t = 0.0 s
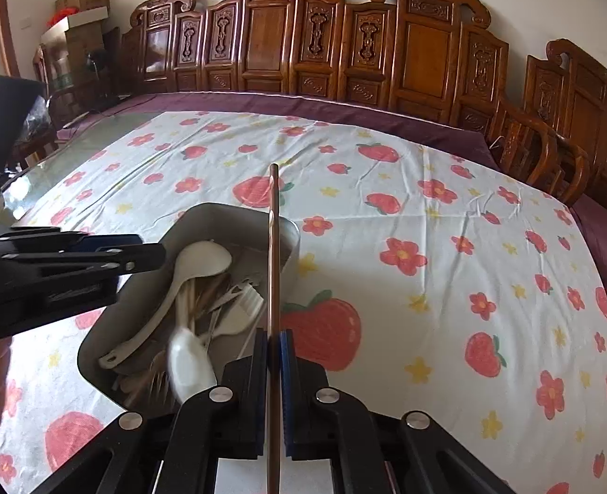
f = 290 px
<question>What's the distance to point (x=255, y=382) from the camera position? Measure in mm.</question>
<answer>Roughly 83 millimetres</answer>
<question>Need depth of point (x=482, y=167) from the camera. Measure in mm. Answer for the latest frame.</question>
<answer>Roughly 519 millimetres</answer>
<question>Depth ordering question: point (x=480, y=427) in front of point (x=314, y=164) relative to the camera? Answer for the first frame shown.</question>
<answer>Yes</answer>
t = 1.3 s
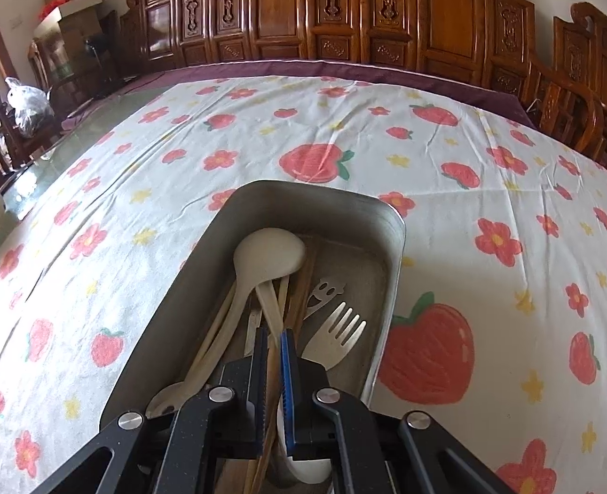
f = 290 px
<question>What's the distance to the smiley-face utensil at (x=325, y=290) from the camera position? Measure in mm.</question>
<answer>Roughly 205 millimetres</answer>
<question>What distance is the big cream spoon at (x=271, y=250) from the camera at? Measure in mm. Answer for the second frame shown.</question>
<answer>Roughly 208 millimetres</answer>
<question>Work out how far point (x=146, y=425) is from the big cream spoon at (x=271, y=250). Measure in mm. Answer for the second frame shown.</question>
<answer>Roughly 157 millimetres</answer>
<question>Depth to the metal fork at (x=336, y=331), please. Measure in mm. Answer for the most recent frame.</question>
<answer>Roughly 172 millimetres</answer>
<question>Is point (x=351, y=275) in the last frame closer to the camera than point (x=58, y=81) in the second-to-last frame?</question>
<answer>Yes</answer>
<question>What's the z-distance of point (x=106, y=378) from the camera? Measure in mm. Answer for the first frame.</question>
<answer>Roughly 180 millimetres</answer>
